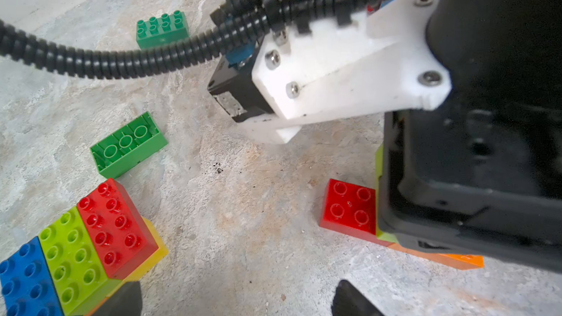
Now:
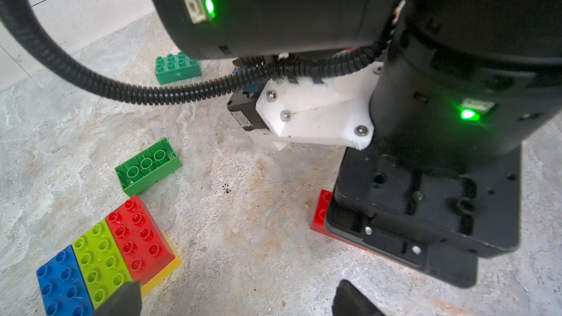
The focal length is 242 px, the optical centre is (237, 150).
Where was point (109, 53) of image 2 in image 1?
[86, 20]
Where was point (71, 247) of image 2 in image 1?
[37, 239]
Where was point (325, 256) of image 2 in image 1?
[331, 242]
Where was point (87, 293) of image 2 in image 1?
[54, 292]
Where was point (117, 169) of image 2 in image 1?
[93, 149]
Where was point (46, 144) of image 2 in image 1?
[17, 123]
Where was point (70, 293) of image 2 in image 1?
[34, 292]
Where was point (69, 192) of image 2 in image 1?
[42, 176]
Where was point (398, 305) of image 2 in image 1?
[416, 298]
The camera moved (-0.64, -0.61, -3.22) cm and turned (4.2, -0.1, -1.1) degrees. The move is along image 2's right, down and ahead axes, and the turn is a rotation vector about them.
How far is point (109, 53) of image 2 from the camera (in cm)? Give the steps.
Same point in image 1: (86, 20)
Lens distortion: small, but non-square pixels can throw off triangulation
Estimated depth: about 40.9 cm
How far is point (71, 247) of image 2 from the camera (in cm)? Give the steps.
Same point in image 1: (37, 239)
Lens distortion: small, but non-square pixels can throw off triangulation
Estimated depth: about 20.4 cm
